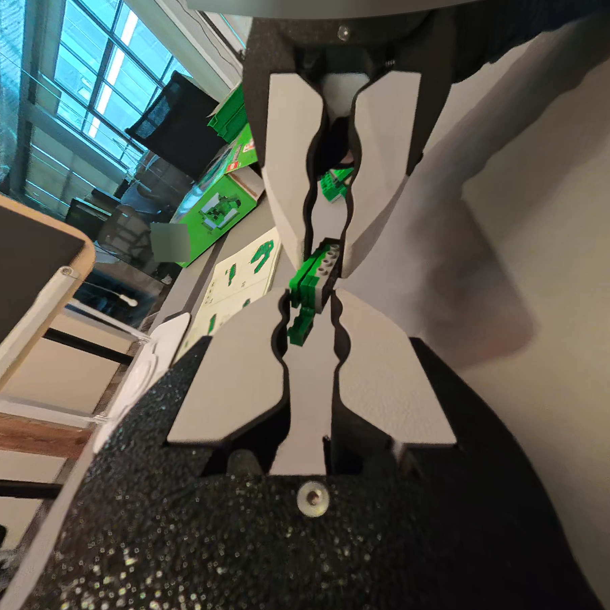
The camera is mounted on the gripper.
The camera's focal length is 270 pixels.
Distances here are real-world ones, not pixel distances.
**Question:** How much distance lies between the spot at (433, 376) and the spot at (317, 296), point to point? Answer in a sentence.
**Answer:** A straight line from the spot at (433, 376) to the spot at (317, 296) would be 61 mm long.

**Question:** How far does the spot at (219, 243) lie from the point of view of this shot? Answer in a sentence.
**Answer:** The distance from the camera to the spot at (219, 243) is 563 mm.

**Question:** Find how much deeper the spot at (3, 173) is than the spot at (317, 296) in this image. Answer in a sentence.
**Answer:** In this image, the spot at (3, 173) is behind the spot at (317, 296) by roughly 4332 mm.

